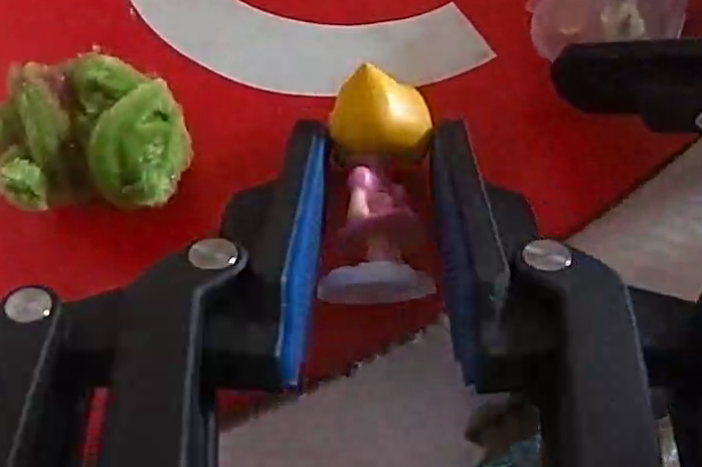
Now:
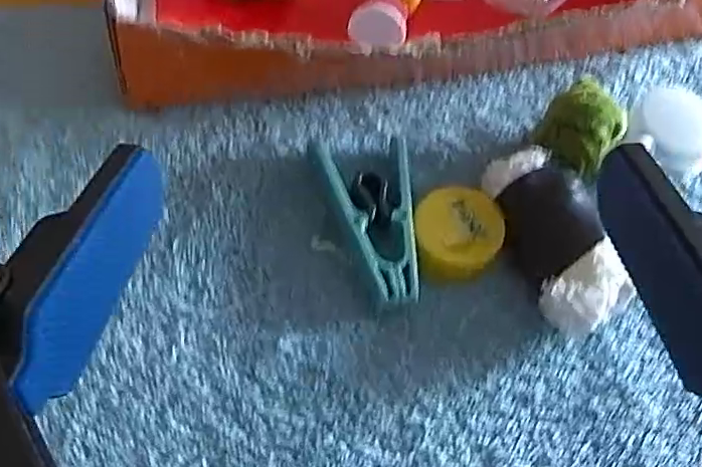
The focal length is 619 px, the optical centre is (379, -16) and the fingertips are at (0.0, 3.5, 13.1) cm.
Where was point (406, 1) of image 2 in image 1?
[406, 156]
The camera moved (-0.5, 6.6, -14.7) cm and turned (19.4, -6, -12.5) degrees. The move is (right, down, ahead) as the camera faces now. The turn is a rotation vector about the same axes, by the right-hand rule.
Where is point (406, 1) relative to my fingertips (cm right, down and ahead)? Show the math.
Match in image 1: (406, 156)
Lens distortion: small
Corrected for the turn = (406, 156) rotated by (-19.4, 6, 12.5) degrees = (411, 427)
Shift in y = 427 − 1 = 426 px
Pixels from centre = 427 − (-16) = 443 px
Depth = (focal length × move down − pixels from centre × move ahead) ÷ shift = (619 × 6.6 − 443 × (-14.7)) ÷ 426 = (4085.4 − (-6512.1)) ÷ 426 = 10597.5 ÷ 426 = 24.9 cm
Right of the camera = (x − centre x) × depth ÷ focal length = (406 − 379) × 24.9 ÷ 619 = 1.1 cm
Down from the camera = (y − centre y) × depth ÷ focal length = (1 − (-16)) × 24.9 ÷ 619 = 0.7 cm
From the fingertips = (right, down, depth) − fingertips = (1.1, 0.7, 24.9) − (0.0, 3.5, 13.1) = (1.1, -2.8, 11.8) cm
Between the fingers? no
